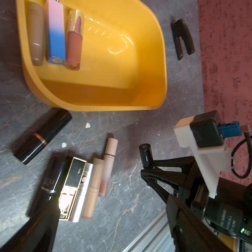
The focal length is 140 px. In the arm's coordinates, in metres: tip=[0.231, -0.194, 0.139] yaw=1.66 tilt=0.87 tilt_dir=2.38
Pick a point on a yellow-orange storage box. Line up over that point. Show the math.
Yellow-orange storage box: pixel (153, 65)
Going straight down, the gripper lands at: (53, 172)
Error right in the picture: about 0.186 m
Error up in the picture: about 0.177 m
Picture right, in the arm's axes = (cos(yaw), sin(yaw)) = (cos(1.66), sin(1.66)) = (-0.089, 0.996)
Picture up, in the arm's axes = (-sin(yaw), cos(yaw)) = (-0.996, -0.089)
Move = error right * picture right + error up * picture up = 0.186 * (-0.089, 0.996) + 0.177 * (-0.996, -0.089) = (-0.193, 0.170) m
Target = tip + move = (0.231, -0.194) + (-0.193, 0.170) = (0.038, -0.024) m
Distance to move = sqrt((-0.193)^2 + 0.170^2) = 0.257 m
Lined up before the move (within 0.02 m)? 0.257 >= 0.02, so no
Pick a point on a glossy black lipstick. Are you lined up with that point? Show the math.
Glossy black lipstick: pixel (145, 157)
Going straight down, the gripper lands at: (53, 172)
Error right in the picture: about 0.137 m
Error up in the picture: about 0.009 m
Picture right, in the arm's axes = (cos(yaw), sin(yaw)) = (cos(1.66), sin(1.66)) = (-0.089, 0.996)
Picture up, in the arm's axes = (-sin(yaw), cos(yaw)) = (-0.996, -0.089)
Move = error right * picture right + error up * picture up = 0.137 * (-0.089, 0.996) + 0.009 * (-0.996, -0.089) = (-0.021, 0.136) m
Target = tip + move = (0.231, -0.194) + (-0.021, 0.136) = (0.210, -0.058) m
Distance to move = sqrt((-0.021)^2 + 0.136^2) = 0.138 m
Lined up (within 0.02 m)? 0.138 >= 0.02, so no
